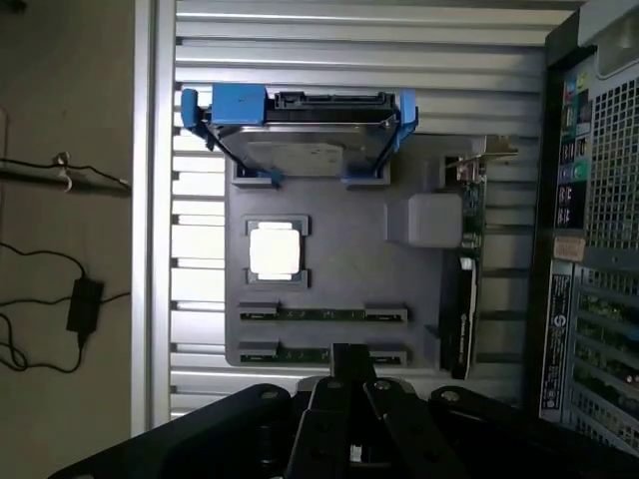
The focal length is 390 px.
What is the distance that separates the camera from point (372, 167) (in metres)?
0.299

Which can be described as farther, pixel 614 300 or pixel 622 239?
pixel 614 300

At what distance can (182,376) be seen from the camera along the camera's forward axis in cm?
36.5

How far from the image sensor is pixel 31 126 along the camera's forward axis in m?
1.232

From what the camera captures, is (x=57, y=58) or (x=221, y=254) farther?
(x=57, y=58)

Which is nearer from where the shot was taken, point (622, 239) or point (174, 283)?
point (622, 239)

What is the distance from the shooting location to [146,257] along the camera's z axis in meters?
0.360

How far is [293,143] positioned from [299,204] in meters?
0.125

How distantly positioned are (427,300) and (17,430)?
1529 mm

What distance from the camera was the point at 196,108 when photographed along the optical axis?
0.644ft

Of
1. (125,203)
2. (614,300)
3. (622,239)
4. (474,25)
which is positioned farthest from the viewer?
(125,203)

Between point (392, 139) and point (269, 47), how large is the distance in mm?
194

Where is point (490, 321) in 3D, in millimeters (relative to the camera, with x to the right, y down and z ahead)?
(157, 71, 358)

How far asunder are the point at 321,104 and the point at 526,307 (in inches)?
10.93

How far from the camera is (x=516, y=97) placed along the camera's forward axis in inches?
13.68

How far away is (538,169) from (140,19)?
1.246 ft

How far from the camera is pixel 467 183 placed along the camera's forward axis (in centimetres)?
27.9

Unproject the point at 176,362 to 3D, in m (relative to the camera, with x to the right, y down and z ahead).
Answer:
(-0.133, 0.111, 0.365)

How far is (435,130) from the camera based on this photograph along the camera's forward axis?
34.9cm

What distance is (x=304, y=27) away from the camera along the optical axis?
1.147 feet

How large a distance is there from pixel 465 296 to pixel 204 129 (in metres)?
0.202

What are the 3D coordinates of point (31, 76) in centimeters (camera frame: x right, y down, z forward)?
(-90.8, -53.1, 122.9)

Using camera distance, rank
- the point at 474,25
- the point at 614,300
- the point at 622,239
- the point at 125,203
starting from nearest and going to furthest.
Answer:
1. the point at 622,239
2. the point at 614,300
3. the point at 474,25
4. the point at 125,203
